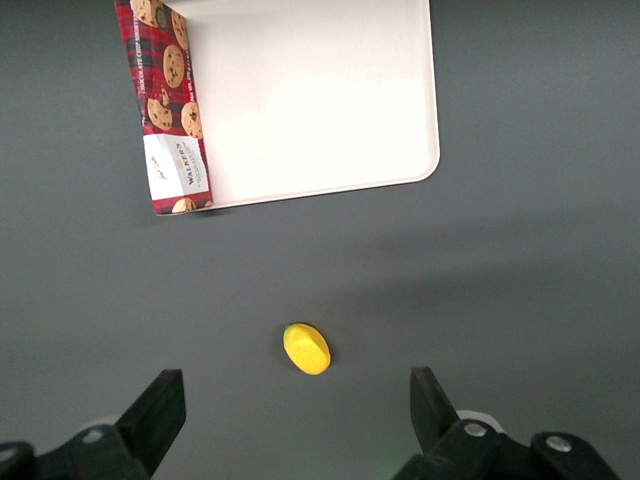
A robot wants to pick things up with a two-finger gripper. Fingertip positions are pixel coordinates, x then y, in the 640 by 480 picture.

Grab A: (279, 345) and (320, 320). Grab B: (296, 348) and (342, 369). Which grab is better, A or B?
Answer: A

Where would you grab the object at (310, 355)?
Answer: [[285, 359], [331, 327]]

